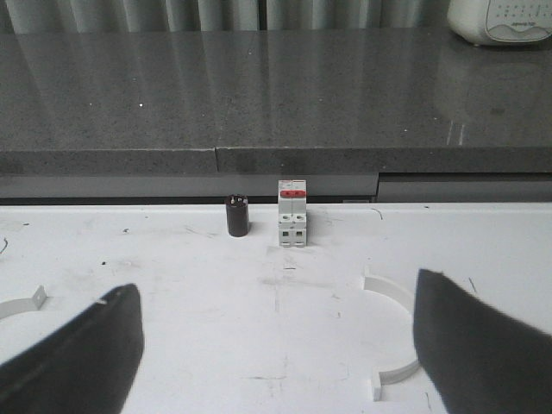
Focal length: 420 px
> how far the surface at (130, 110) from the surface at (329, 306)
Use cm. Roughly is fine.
45 cm
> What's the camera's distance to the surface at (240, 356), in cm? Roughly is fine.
42 cm
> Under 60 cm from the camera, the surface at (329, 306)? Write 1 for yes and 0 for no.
1
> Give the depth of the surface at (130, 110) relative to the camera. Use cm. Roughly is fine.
68 cm
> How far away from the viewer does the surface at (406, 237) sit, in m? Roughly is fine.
0.56 m
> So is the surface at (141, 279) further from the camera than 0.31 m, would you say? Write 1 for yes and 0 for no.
1
